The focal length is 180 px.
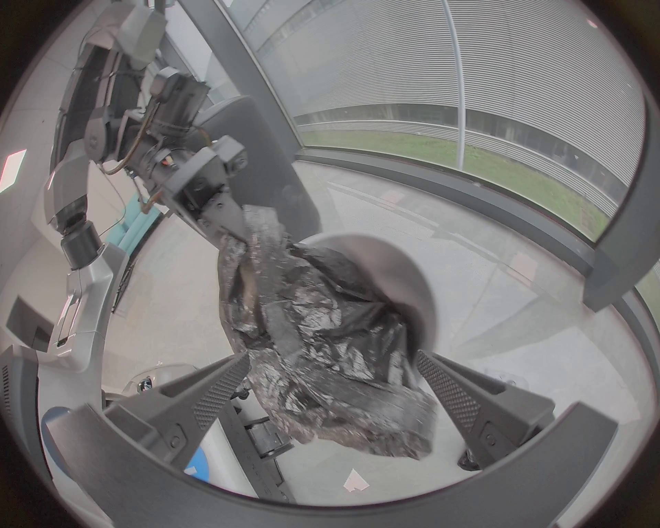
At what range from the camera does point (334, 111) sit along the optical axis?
0.633 meters

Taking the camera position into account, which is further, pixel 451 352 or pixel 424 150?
pixel 424 150

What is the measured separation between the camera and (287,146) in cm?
95.8

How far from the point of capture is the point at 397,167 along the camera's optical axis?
0.581 m

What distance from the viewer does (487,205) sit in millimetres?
383

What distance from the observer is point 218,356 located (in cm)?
47.4

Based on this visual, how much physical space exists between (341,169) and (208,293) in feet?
2.655

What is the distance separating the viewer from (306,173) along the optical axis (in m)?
0.892

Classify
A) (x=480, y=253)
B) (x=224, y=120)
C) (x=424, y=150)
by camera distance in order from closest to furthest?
(x=224, y=120)
(x=480, y=253)
(x=424, y=150)

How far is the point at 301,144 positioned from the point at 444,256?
105.5 cm

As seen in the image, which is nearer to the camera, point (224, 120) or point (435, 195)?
point (224, 120)

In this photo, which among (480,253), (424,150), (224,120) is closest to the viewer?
(224,120)

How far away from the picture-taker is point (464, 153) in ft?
1.328

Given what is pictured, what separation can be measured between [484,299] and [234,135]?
24.09 inches

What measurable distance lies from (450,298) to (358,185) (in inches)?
20.95

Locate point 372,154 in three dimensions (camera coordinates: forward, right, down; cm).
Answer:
(68.5, 18.3, -47.7)

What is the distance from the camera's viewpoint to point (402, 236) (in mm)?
477

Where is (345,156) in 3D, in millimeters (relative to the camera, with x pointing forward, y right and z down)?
(754, 72, -502)

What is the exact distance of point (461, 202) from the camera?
451mm

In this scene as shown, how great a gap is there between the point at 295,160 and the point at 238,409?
49.25 inches

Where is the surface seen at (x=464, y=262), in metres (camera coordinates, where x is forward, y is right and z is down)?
(0.377, 0.331, -0.004)

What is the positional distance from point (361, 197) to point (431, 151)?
0.299m

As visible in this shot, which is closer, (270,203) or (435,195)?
(270,203)
